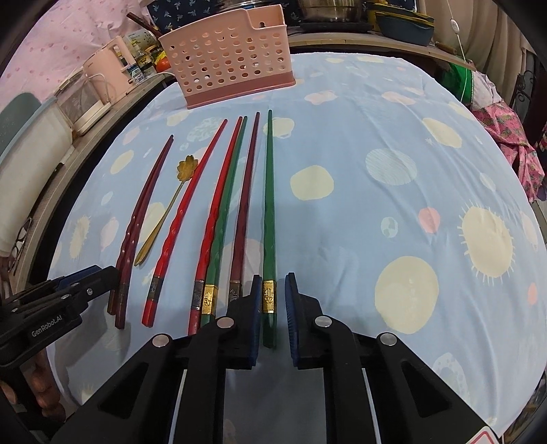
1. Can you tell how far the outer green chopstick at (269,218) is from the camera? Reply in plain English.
Close to 15.1 centimetres.
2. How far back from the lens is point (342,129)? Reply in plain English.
Close to 18.8 centimetres.
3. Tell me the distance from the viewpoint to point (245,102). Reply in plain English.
About 25.6 centimetres from the camera.
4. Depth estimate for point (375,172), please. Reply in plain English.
Somewhere near 15.3 centimetres.
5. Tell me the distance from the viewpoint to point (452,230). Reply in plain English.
Somewhere near 11.5 centimetres.
